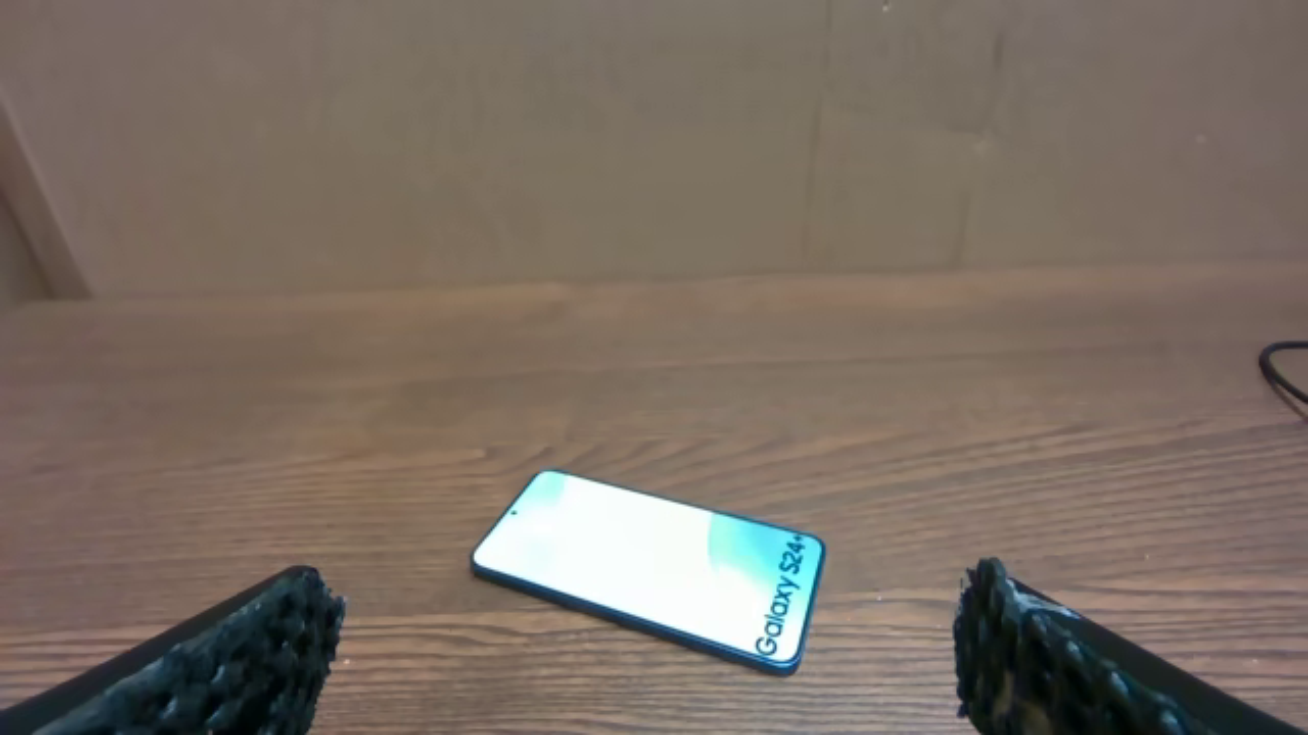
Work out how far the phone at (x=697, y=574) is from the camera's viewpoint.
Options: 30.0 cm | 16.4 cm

30.0 cm

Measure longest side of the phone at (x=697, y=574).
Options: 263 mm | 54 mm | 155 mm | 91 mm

155 mm

